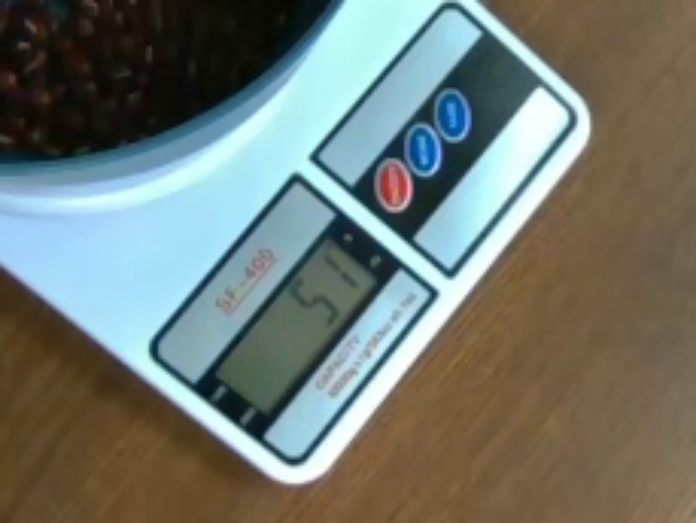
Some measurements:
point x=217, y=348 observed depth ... 29 cm
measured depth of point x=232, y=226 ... 30 cm
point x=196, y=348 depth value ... 29 cm
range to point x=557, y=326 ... 31 cm
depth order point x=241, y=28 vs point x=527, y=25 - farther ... point x=527, y=25
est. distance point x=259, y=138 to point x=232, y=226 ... 3 cm
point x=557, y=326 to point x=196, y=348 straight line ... 11 cm
